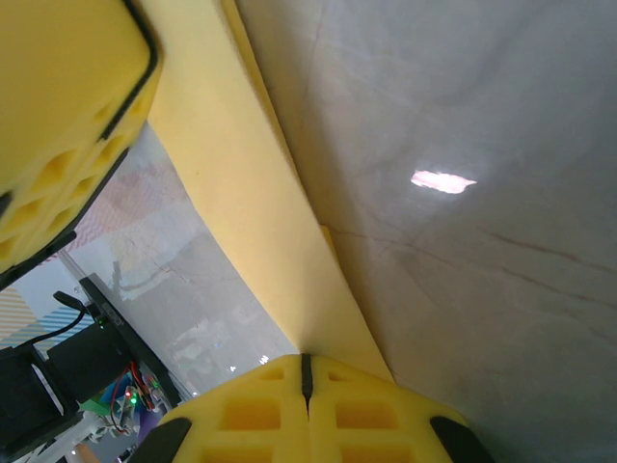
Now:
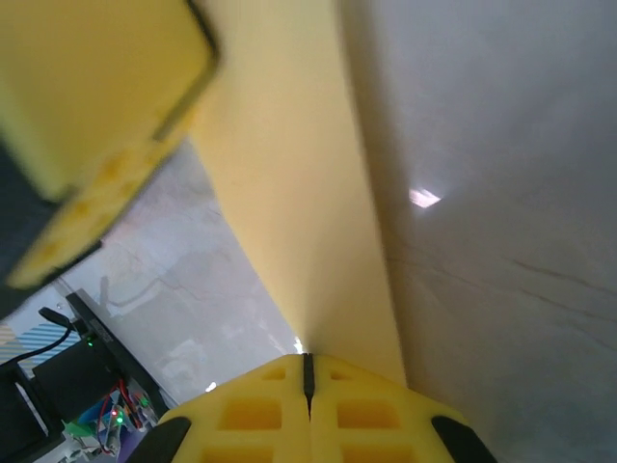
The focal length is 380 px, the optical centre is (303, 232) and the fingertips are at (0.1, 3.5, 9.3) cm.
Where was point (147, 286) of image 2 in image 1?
[154, 273]
